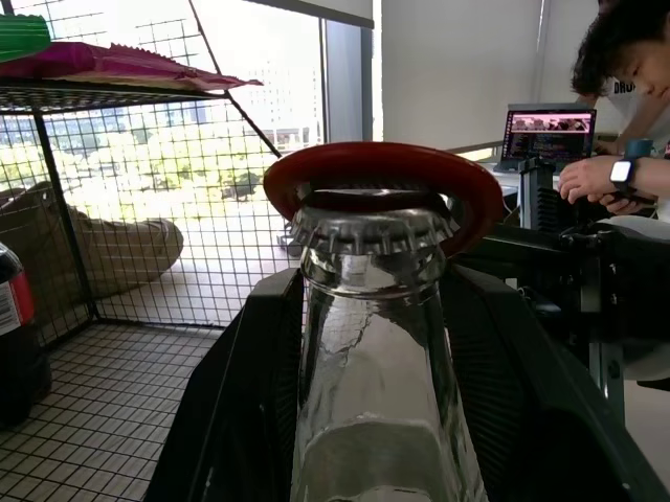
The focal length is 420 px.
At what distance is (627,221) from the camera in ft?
0.515

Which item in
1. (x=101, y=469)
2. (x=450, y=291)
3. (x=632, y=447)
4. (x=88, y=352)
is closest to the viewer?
(x=632, y=447)

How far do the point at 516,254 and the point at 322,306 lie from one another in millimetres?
85

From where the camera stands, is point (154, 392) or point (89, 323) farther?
point (89, 323)

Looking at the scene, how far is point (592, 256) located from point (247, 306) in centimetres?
11.8

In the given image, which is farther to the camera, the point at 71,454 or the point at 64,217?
the point at 64,217

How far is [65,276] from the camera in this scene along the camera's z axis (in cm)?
39.9

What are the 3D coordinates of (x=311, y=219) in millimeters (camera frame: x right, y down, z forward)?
(-4, -6, 79)

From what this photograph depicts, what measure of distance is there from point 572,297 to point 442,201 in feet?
0.301

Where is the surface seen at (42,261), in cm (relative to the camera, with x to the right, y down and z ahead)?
(-26.8, 1.2, 37.4)

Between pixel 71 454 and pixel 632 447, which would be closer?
pixel 632 447

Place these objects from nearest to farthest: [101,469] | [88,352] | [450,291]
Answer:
[450,291] < [101,469] < [88,352]

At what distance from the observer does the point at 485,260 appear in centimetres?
14.1

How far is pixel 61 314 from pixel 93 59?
1.071 feet

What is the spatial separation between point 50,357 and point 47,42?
31.0 cm

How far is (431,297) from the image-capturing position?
0.283ft

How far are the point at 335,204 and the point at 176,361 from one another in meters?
0.312

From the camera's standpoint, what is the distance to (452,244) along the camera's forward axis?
0.279ft

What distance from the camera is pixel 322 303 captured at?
3.37 inches

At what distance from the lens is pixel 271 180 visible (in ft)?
0.245

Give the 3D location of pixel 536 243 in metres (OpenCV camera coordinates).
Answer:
(0.070, -0.002, 0.142)

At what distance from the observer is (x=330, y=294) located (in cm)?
8.4

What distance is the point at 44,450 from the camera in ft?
0.826
